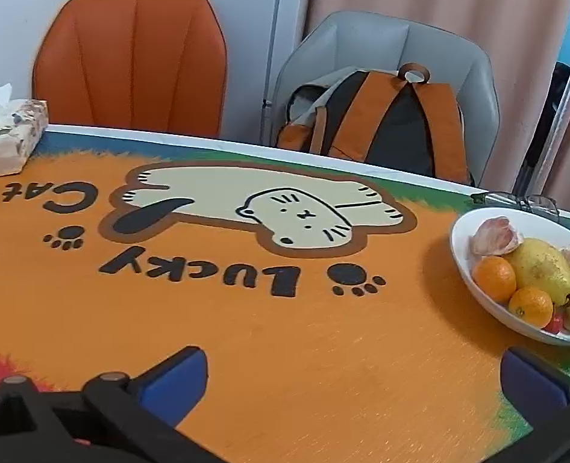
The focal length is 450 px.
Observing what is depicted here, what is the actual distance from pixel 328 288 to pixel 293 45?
2.874ft

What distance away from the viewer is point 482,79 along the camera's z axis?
0.83 metres

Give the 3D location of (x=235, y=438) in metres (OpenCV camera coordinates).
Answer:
(-0.035, 0.131, 0.266)

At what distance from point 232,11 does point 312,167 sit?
0.69 metres

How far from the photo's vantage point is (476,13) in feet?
4.47

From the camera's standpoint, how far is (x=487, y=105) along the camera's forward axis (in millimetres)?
817

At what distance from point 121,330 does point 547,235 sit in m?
0.45

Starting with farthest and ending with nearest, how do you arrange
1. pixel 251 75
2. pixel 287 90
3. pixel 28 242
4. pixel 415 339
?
1. pixel 251 75
2. pixel 287 90
3. pixel 28 242
4. pixel 415 339

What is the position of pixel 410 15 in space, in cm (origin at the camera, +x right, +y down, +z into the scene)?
(41.4, -76.4, 140.5)

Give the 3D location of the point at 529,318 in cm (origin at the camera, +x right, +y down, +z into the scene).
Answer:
(20.1, 7.3, 32.8)

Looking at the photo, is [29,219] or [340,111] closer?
[29,219]

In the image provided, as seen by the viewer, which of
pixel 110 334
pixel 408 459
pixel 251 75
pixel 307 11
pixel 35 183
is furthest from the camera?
pixel 307 11

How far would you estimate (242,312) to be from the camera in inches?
14.14

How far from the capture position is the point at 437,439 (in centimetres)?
27.2

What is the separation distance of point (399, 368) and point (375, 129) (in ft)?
1.85

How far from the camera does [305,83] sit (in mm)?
877

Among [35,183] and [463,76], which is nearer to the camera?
[35,183]

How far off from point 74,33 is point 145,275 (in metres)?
0.83

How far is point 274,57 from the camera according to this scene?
1.10 m

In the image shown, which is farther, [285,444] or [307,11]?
[307,11]

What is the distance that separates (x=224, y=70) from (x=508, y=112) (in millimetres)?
1127

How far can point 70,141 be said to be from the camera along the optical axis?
1.919 feet

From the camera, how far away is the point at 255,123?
3.915 feet
